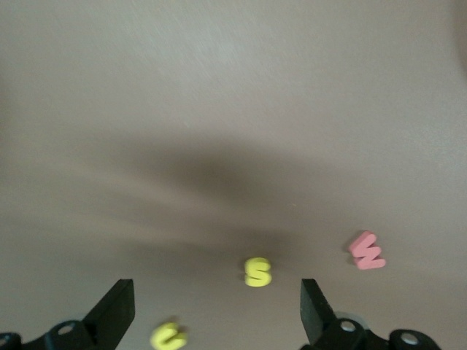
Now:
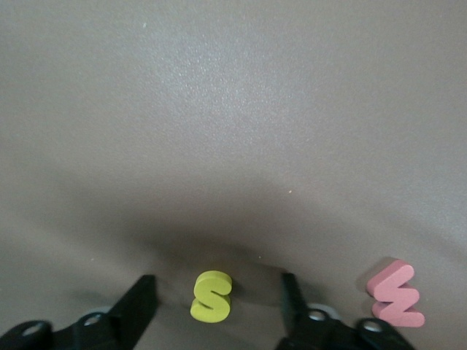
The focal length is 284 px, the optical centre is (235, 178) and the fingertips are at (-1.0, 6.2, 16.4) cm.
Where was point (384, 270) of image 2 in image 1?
[358, 239]
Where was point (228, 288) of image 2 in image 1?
[266, 266]
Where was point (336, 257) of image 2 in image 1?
[327, 235]
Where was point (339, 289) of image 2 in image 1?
[332, 253]
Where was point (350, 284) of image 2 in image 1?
[338, 249]
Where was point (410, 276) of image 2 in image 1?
[374, 240]
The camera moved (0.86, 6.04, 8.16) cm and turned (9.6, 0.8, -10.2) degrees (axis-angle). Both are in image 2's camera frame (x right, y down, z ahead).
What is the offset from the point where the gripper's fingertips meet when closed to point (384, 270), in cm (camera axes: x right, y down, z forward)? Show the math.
Match in image 1: (358, 239)
Lens distortion: small
With the camera's turn undone = (358, 239) rotated by (-9.6, -0.8, 10.2) degrees = (343, 313)
Disparity in y = 313 - 270 = 43 px
Pixels from centre = 313 - 178 = 135 px
Depth = (focal length · move down - pixels from centre · move ahead) / disparity = (284 · 6.04 - 135 · 8.16) / 43 = (1715.36 - 1101.6) / 43 = 613.76 / 43 = 14.3 cm
Right of the camera = (x - centre x) · depth / focal length = (384 - 235) · 14.3 / 284 = 7.5 cm
Down from the camera = (y - centre y) · depth / focal length = (270 - 178) · 14.3 / 284 = 4.6 cm
Offset = (right, down, depth) - fingertips = (7.5, 4.6, 14.3) - (-1.0, 6.2, 16.4) = (8.5, -1.6, -2.1) cm
Is that point where the fingertips would close? no
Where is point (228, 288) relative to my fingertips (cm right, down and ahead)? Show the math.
Match in image 1: (266, 266)
Lens distortion: small
With the camera's turn undone = (266, 266) rotated by (-9.6, -0.8, 10.2) degrees = (242, 325)
Disparity in y = 325 - 288 = 37 px
Pixels from centre = 325 - 178 = 147 px
Depth = (focal length · move down - pixels from centre · move ahead) / disparity = (284 · 6.04 - 147 · 8.16) / 37 = (1715.36 - 1199.52) / 37 = 515.84 / 37 = 13.9 cm
Right of the camera = (x - centre x) · depth / focal length = (228 - 235) · 13.9 / 284 = -0.3 cm
Down from the camera = (y - centre y) · depth / focal length = (288 - 178) · 13.9 / 284 = 5.4 cm
Offset = (right, down, depth) - fingertips = (-0.3, 5.4, 13.9) - (-1.0, 6.2, 16.4) = (0.7, -0.8, -2.5) cm
Is that point where the fingertips would close? yes
